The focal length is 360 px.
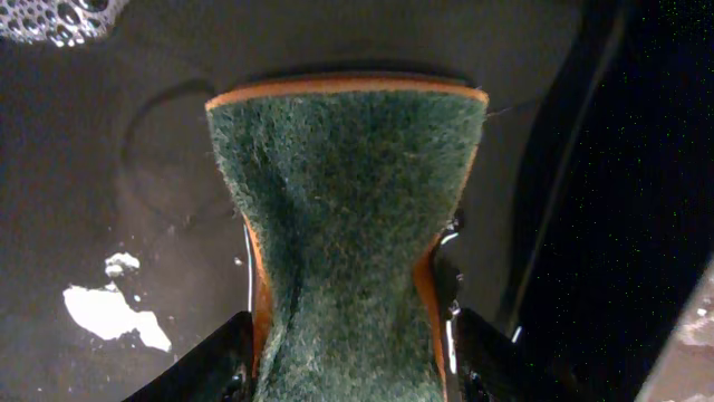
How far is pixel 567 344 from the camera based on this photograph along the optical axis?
8.8 centimetres

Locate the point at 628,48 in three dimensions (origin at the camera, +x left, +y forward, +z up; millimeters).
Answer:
(-63, 84, 36)

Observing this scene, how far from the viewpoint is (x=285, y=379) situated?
0.083 meters

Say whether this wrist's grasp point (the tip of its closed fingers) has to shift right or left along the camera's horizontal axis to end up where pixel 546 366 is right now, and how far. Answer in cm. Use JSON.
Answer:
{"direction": "right", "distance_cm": 5.0}

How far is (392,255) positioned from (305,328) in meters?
0.026

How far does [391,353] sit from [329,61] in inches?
2.84

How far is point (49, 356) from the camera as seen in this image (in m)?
0.115

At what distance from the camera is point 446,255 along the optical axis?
4.19 inches

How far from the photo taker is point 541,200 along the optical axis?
101 millimetres

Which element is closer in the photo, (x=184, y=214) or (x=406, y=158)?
(x=406, y=158)

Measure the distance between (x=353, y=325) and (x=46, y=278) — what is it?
0.095 metres

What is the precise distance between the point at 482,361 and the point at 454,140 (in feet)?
0.158

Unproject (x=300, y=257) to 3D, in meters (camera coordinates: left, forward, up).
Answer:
(0.013, 0.084, -0.013)

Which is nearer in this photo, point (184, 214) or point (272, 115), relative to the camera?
point (272, 115)

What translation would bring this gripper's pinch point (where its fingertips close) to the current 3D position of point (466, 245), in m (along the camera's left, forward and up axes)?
(-0.033, 0.010, 0.021)

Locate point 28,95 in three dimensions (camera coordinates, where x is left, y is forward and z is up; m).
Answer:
(0.085, 0.092, 0.027)

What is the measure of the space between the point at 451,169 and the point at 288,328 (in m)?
0.053

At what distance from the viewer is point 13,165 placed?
0.319 feet

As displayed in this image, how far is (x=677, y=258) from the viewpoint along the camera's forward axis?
0.214 ft

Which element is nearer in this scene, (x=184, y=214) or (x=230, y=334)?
(x=230, y=334)

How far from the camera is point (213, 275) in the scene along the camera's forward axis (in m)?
0.107

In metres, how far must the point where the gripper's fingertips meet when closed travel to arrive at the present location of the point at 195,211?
0.055

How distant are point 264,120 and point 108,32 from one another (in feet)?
0.159

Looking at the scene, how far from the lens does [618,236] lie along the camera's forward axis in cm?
7.9
